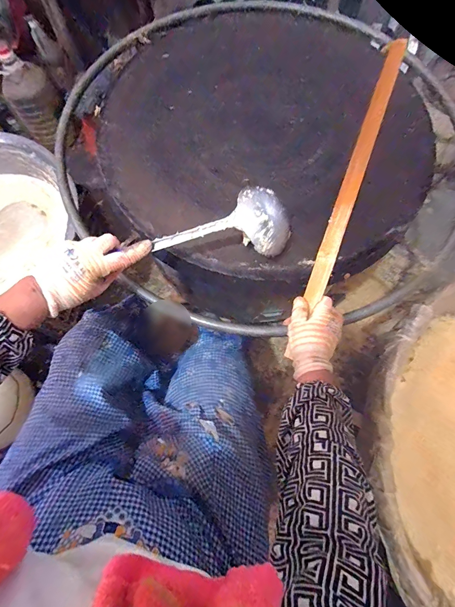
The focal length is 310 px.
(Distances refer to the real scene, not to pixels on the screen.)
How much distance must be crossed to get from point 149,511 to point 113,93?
2.354 feet

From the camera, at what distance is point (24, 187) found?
818 millimetres

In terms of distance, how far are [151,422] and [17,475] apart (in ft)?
0.604

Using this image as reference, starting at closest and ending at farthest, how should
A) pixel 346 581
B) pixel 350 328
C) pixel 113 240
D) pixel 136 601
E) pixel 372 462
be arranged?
pixel 136 601, pixel 346 581, pixel 113 240, pixel 372 462, pixel 350 328

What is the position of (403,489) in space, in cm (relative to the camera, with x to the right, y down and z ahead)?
(35.3, 37.3, 62.6)

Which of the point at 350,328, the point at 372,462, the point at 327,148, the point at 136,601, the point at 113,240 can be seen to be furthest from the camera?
the point at 350,328

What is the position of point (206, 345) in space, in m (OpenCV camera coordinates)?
(-0.040, 0.081, 0.592)

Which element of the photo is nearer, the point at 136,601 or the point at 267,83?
the point at 136,601

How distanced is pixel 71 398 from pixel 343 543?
40.4 centimetres

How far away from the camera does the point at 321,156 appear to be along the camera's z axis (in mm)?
590

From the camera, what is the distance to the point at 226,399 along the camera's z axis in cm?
51.4

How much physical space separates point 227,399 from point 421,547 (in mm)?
462

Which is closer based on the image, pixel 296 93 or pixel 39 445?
pixel 39 445

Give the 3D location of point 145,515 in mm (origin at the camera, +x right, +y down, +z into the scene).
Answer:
(-106, 274, 403)

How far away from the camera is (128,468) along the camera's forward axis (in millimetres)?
447

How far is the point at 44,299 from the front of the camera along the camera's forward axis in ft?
1.302

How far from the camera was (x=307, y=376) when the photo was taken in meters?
0.441

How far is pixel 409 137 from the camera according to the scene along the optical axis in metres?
0.597

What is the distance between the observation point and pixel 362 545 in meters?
0.284

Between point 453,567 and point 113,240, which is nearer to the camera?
point 113,240

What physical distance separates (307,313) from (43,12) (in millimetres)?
1230

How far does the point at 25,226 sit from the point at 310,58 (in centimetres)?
78.2

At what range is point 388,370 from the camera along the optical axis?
21.54 inches
